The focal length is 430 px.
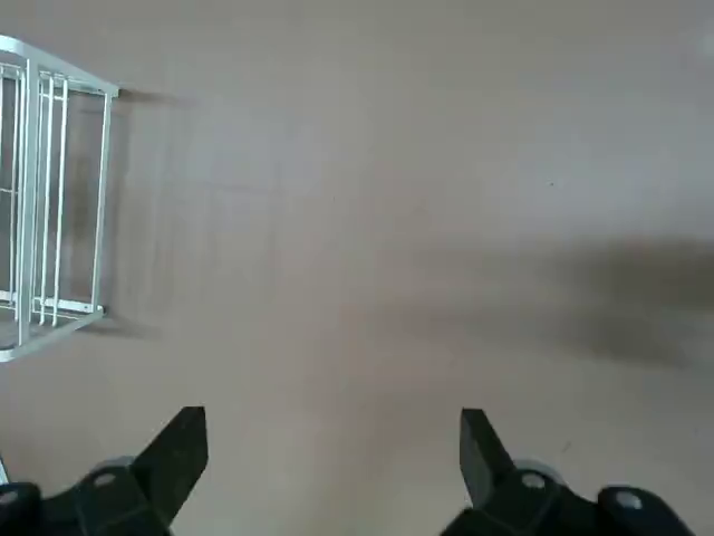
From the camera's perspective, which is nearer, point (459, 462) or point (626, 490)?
point (626, 490)

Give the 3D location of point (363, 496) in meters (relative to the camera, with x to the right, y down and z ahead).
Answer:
(0.007, 0.347, 0.673)

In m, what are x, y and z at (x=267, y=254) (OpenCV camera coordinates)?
(-0.129, -0.028, 0.608)

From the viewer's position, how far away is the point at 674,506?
0.681m

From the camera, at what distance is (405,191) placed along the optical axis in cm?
59.6

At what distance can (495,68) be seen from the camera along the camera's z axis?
0.570 metres

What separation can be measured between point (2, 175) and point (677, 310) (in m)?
0.968

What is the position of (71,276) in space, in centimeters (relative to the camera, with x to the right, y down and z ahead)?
(-40.7, 0.3, 60.9)

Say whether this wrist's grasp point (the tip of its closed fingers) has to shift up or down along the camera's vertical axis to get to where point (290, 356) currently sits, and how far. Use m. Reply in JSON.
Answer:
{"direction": "down", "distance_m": 0.070}

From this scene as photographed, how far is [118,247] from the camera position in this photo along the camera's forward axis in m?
0.604

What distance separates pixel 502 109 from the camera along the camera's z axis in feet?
1.900

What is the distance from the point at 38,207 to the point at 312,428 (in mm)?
494

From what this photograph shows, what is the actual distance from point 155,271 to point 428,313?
393 mm

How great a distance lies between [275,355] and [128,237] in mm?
264

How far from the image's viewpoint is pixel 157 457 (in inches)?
4.31

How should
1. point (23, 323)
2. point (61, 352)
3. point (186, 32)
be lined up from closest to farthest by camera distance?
point (23, 323)
point (186, 32)
point (61, 352)

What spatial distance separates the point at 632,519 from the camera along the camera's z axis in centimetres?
8.3

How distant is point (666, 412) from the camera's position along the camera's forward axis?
0.654 meters

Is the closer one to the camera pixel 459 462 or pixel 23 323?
pixel 23 323

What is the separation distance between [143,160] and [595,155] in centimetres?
61.8

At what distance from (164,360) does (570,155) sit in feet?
2.116

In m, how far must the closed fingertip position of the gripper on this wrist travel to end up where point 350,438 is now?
0.538

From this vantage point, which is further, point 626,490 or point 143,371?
point 143,371

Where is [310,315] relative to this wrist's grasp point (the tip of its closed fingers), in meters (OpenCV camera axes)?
(-0.061, 0.009, 0.467)

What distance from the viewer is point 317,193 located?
1.951 feet

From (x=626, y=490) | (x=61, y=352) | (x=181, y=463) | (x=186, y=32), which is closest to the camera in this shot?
(x=626, y=490)

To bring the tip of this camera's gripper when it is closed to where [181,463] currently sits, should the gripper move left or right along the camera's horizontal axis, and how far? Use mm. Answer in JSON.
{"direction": "left", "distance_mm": 42}
